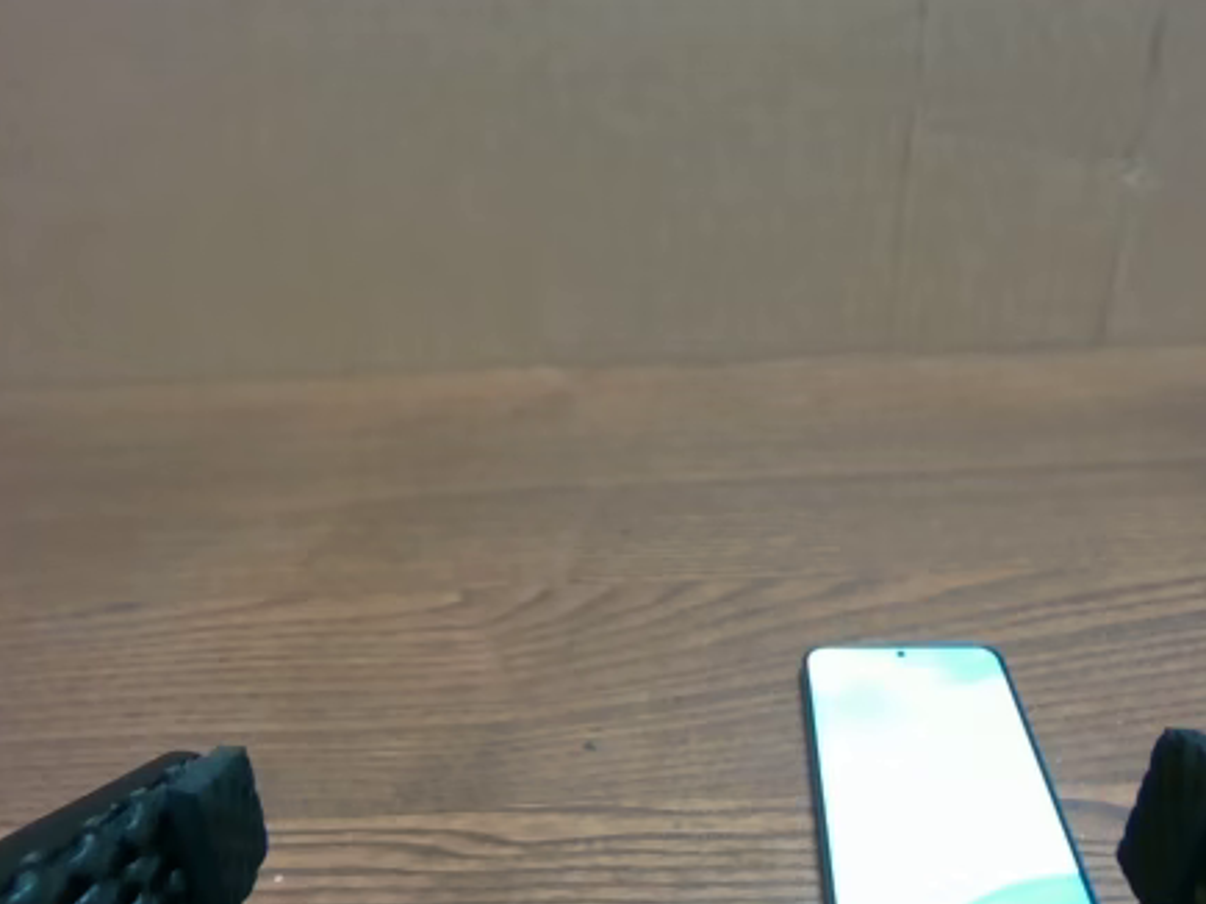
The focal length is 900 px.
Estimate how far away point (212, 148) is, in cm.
55.8
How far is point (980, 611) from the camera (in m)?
0.38
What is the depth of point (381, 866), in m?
0.28
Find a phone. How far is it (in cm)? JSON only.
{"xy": [955, 880], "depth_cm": 26.9}
